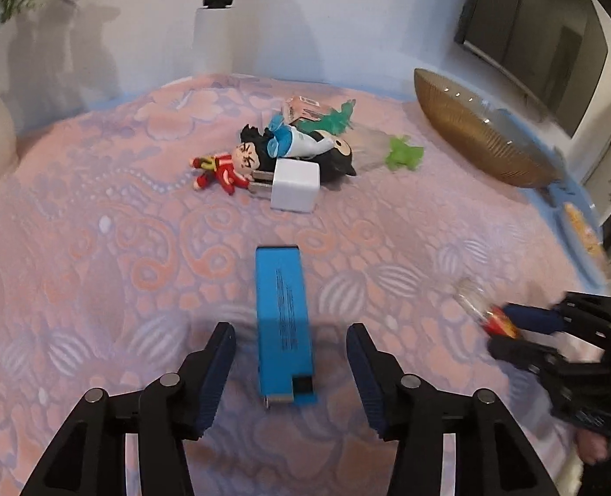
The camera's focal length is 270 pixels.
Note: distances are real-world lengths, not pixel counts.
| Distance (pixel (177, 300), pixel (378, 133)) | 10.3 inches |
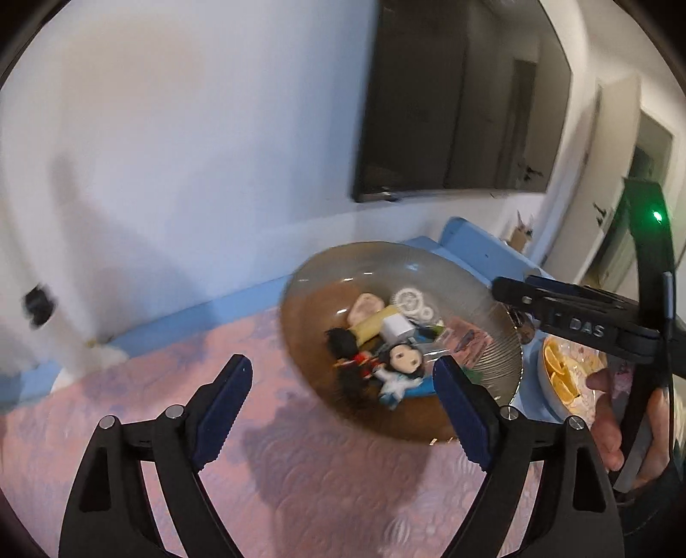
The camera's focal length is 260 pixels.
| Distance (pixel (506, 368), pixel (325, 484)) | 8.5 inches |
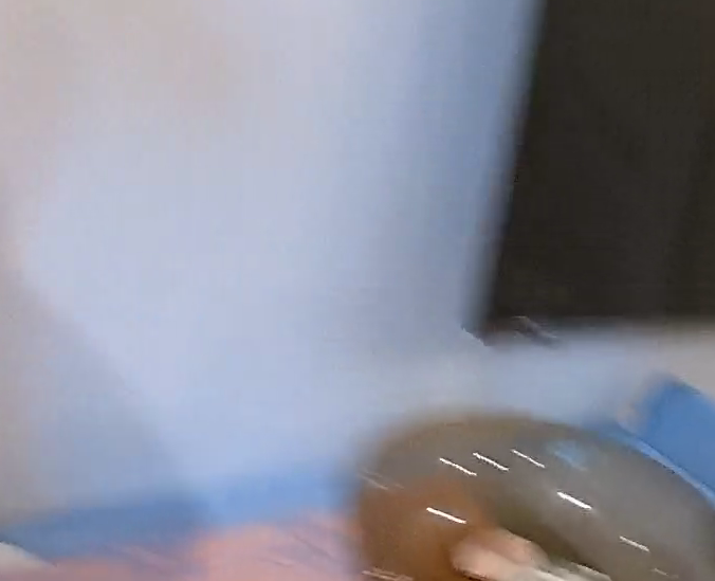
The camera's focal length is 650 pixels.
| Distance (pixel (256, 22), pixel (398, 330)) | 10.6 inches |
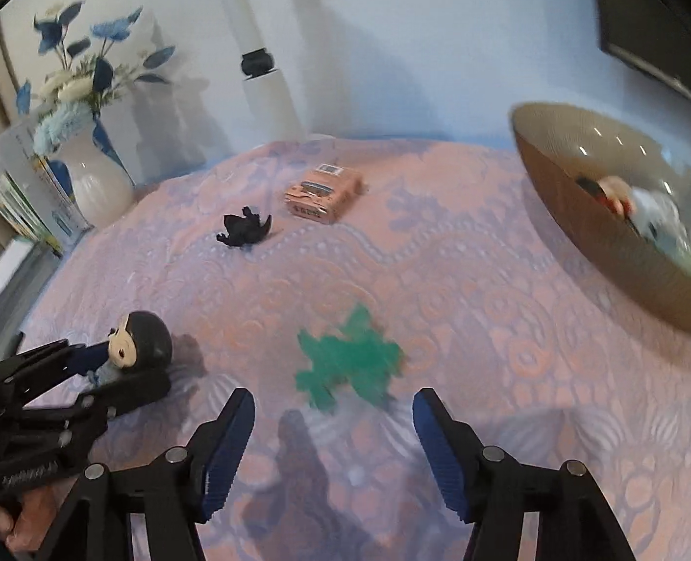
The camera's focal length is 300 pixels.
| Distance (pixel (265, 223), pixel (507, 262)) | 6.8 inches |
